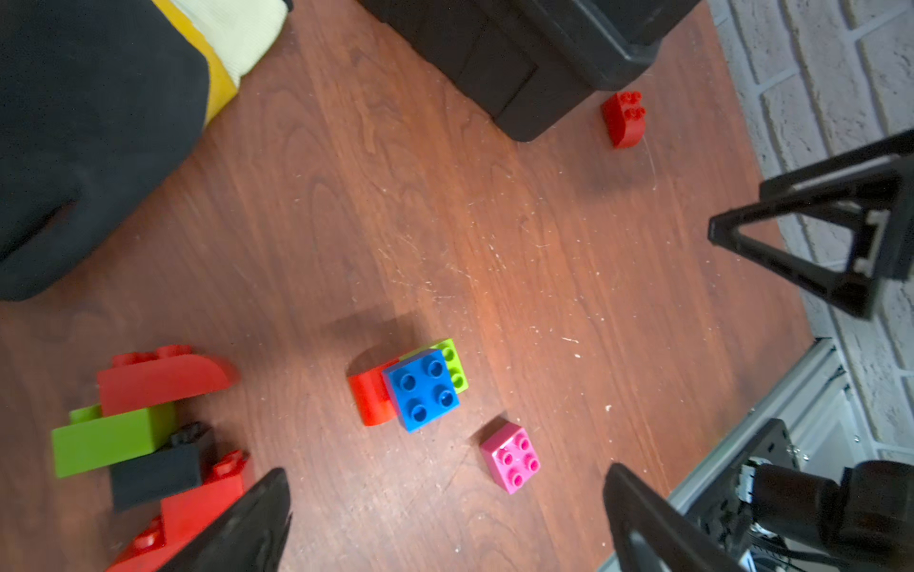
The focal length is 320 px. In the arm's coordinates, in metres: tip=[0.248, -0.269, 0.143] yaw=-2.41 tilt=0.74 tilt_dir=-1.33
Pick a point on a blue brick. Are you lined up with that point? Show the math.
Blue brick: pixel (419, 388)
Going straight down, the gripper lands at: (377, 412)
Gap right in the picture ~ 0.013 m
Gap up in the picture ~ 0.016 m
Picture right, in the arm's axes = (cos(yaw), sin(yaw)) = (cos(-2.41), sin(-2.41)) = (-0.744, -0.668)
Picture up, in the arm's axes = (-sin(yaw), cos(yaw)) = (0.668, -0.744)
Move = gap right * picture right + gap up * picture up = 0.013 * (-0.744, -0.668) + 0.016 * (0.668, -0.744) = (0.001, -0.021) m
Target = tip + move = (0.248, -0.269) + (0.001, -0.021) = (0.249, -0.290) m
Distance to move = sqrt(0.001**2 + (-0.021)**2) = 0.021 m
Lined up (within 0.02 m)? 0.021 >= 0.02, so no
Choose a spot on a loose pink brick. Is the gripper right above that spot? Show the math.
Loose pink brick: pixel (512, 461)
Going straight down, the gripper lands at: (377, 412)
Gap right in the picture ~ 0.095 m
Gap up in the picture ~ -0.037 m
Picture right, in the arm's axes = (cos(yaw), sin(yaw)) = (cos(-2.41), sin(-2.41)) = (-0.744, -0.668)
Picture up, in the arm's axes = (-sin(yaw), cos(yaw)) = (0.668, -0.744)
Move = gap right * picture right + gap up * picture up = 0.095 * (-0.744, -0.668) + (-0.037) * (0.668, -0.744) = (-0.095, -0.036) m
Target = tip + move = (0.248, -0.269) + (-0.095, -0.036) = (0.153, -0.305) m
Distance to move = sqrt((-0.095)**2 + (-0.036)**2) = 0.102 m
Lined up (within 0.02 m)? 0.102 >= 0.02, so no
